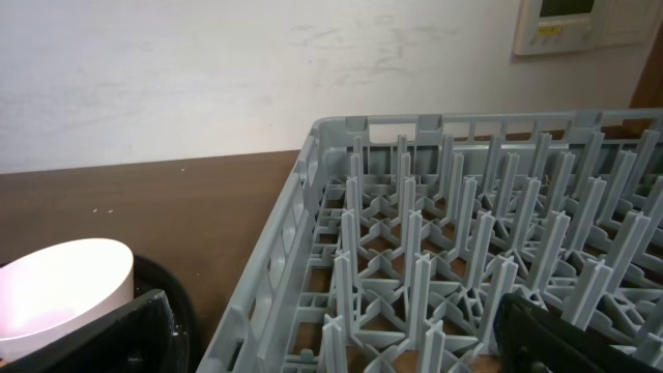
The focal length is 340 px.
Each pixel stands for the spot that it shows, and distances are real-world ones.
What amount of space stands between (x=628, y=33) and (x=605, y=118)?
0.248 m

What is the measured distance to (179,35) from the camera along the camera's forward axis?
1.738 feet

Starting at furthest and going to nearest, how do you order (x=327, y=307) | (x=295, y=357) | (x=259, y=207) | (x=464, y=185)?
1. (x=259, y=207)
2. (x=464, y=185)
3. (x=327, y=307)
4. (x=295, y=357)

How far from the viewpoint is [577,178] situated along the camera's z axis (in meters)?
0.425

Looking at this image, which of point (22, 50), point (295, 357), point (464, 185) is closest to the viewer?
point (295, 357)

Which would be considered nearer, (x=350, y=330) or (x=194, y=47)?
(x=350, y=330)

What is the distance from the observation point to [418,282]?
225 mm

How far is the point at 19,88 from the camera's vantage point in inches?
22.00

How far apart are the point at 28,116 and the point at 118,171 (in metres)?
0.174

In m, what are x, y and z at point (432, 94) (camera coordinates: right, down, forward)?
(0.182, -0.159, 0.588)

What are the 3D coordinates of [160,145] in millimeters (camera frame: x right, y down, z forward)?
(-310, -74, 617)

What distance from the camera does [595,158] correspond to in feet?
1.374

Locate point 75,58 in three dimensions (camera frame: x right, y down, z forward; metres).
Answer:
(-0.411, -0.206, 0.540)

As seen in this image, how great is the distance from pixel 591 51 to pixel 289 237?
61.0 centimetres

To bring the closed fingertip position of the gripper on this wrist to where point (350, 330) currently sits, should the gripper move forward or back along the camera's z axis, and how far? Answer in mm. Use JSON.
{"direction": "forward", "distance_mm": 164}

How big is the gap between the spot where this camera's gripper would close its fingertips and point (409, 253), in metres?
0.200

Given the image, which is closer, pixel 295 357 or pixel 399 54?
pixel 295 357

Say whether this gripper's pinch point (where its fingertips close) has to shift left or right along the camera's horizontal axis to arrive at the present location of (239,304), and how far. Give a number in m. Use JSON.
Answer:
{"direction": "left", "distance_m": 0.050}

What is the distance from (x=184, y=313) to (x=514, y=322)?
0.282 metres

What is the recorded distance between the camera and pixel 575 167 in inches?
17.29

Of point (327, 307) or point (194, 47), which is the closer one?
point (327, 307)

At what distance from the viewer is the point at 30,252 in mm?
417

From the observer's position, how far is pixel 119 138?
0.607m

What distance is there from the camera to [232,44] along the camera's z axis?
53.8 centimetres

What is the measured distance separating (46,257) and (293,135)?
1.302 feet

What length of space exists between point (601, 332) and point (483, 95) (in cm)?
43.7

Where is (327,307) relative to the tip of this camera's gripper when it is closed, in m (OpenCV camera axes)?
(0.000, 0.069, 0.191)
